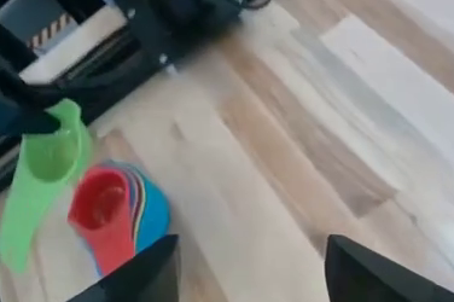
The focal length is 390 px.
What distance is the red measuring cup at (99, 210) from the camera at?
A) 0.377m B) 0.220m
A

